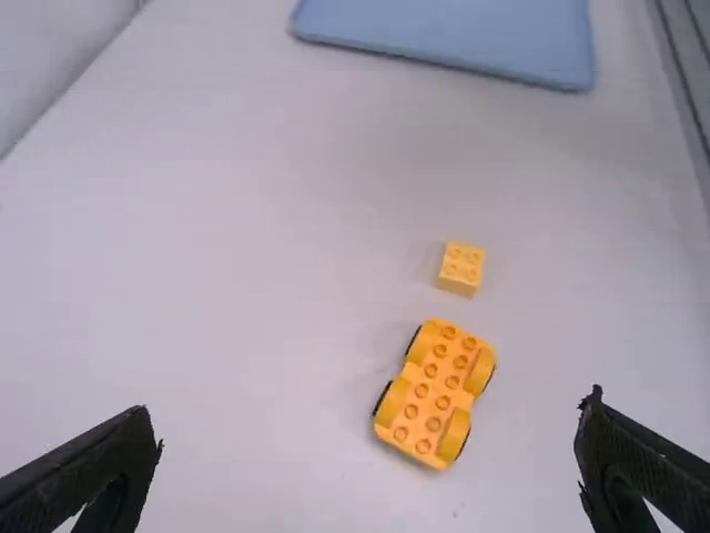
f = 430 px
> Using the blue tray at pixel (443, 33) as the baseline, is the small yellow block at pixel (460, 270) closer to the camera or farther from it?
closer
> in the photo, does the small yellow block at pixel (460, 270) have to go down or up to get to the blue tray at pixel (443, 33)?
up
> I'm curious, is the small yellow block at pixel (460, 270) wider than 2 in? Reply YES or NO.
NO
